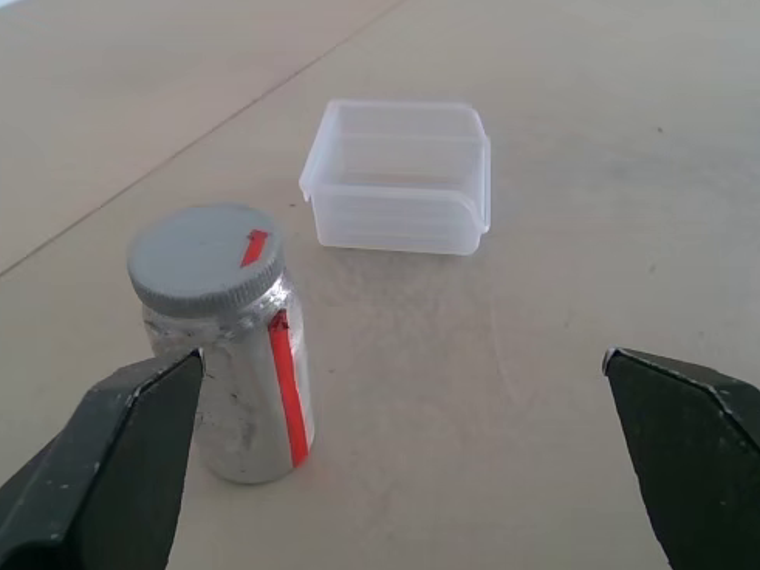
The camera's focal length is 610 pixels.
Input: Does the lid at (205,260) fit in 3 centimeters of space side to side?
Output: No.
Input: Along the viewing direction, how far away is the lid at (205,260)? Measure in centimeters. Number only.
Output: 18.4
